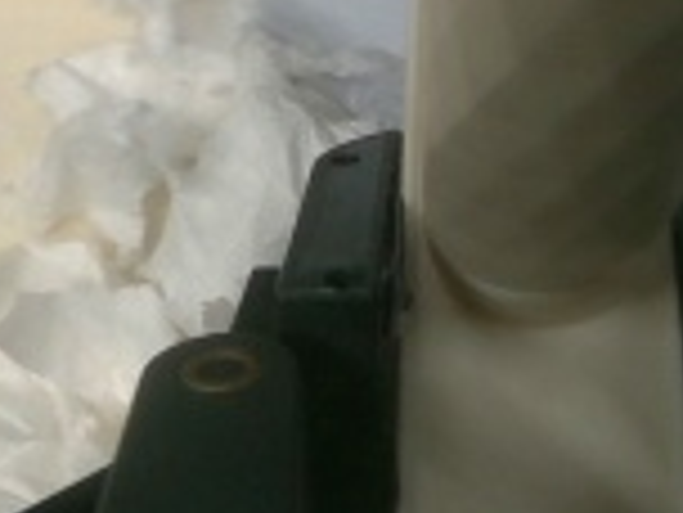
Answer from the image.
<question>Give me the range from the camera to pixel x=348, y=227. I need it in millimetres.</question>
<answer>89</answer>
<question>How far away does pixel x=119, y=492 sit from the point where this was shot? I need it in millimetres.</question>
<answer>63</answer>
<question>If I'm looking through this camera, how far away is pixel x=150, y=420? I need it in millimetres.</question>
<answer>70</answer>
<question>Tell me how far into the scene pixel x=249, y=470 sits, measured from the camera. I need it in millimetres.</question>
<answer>64</answer>
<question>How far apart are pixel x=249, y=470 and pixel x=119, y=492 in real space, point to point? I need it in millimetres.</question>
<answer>8</answer>
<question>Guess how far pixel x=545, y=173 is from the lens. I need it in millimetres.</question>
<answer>69</answer>
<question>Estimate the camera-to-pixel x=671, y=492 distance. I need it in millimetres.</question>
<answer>78</answer>
